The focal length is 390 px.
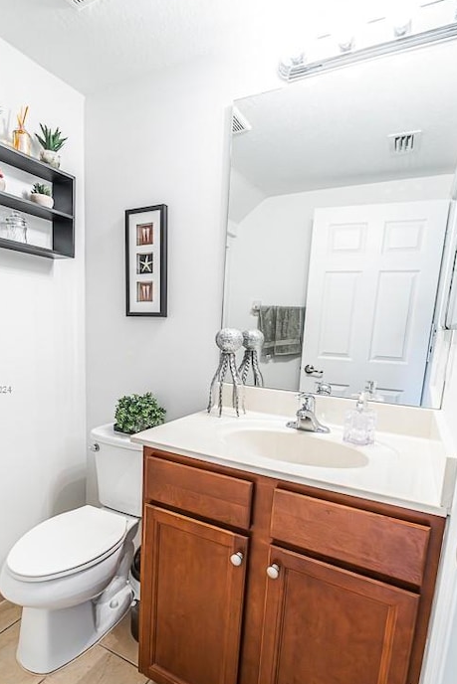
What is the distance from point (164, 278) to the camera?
67.7 inches

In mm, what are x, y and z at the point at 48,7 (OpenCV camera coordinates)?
(-609, -1101, 1418)

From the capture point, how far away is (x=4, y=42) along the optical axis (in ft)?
5.14

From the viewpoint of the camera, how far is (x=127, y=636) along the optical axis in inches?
56.2

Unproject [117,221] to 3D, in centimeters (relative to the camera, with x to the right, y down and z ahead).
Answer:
(-51, -54, 185)

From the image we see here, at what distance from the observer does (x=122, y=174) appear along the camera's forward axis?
184cm

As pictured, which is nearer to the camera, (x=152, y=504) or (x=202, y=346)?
(x=152, y=504)

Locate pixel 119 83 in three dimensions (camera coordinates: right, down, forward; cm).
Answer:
(-48, -111, 183)

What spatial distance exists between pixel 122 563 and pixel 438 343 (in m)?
1.36

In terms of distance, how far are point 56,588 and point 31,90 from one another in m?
1.90

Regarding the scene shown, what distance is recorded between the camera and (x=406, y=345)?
1377 millimetres

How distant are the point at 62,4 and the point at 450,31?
1.21 m

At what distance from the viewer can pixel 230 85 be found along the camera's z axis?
1.62 m

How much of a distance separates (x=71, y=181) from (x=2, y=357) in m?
0.82

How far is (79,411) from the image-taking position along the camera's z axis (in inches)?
76.2

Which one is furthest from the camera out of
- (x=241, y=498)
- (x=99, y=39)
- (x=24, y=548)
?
(x=99, y=39)

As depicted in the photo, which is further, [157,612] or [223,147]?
[223,147]

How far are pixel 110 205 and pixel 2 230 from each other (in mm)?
503

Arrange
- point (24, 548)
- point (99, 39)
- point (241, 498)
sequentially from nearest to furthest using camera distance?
point (241, 498) < point (24, 548) < point (99, 39)

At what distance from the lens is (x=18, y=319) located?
164 cm

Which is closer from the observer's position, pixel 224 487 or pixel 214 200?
pixel 224 487

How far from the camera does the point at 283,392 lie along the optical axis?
154 centimetres

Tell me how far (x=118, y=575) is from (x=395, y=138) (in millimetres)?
1821
